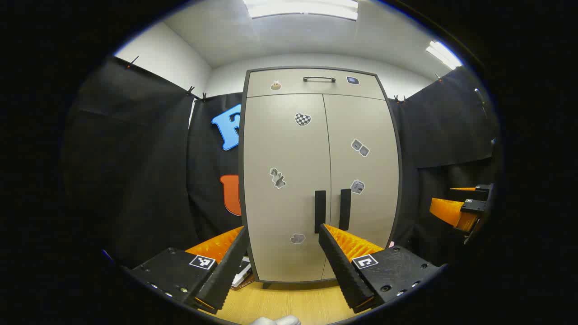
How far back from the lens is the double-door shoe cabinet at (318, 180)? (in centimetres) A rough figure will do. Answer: 40 cm.
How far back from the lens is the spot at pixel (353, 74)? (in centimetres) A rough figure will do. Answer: 42 cm.
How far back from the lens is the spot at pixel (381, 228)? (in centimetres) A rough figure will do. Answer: 39 cm.
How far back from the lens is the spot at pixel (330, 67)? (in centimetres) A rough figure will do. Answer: 42 cm.
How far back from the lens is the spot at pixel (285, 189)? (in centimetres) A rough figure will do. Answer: 40 cm.
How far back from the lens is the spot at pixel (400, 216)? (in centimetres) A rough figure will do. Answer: 74 cm.
